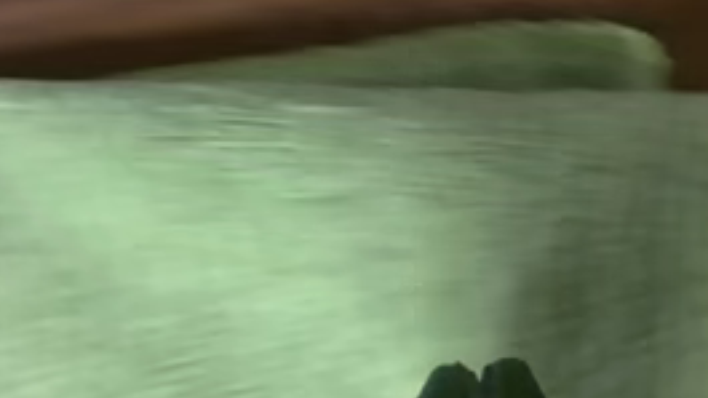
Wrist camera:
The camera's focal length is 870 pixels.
<question>what is the distance from camera to the surface at (110, 223) minus the distance to the surface at (613, 33)
Options: 2.0 inches | 1.0 inches</question>
<answer>1.0 inches</answer>
<question>What's the camera depth reading for the surface at (284, 180)?
Options: 5.6 inches | 3.4 inches</question>
<answer>5.6 inches</answer>
<question>I want to know how far the surface at (132, 204) is from the camera.
Options: 6.0 inches | 13.2 inches</question>
<answer>6.0 inches</answer>
<question>What's the depth to the surface at (204, 244)?
Options: 3.0 inches | 5.8 inches | 1.5 inches | 0.8 inches</question>
<answer>5.8 inches</answer>
<question>how far between the surface at (110, 223) and the surface at (204, 244)</question>
<answer>0.7 inches</answer>
<question>In this picture, how far from the camera is the surface at (308, 223)?
Options: 10.2 inches | 5.5 inches</question>
<answer>5.5 inches</answer>
<question>What is the depth value of the surface at (65, 188)?
Options: 3.0 inches | 13.0 inches | 6.2 inches | 27.2 inches</question>
<answer>6.2 inches</answer>
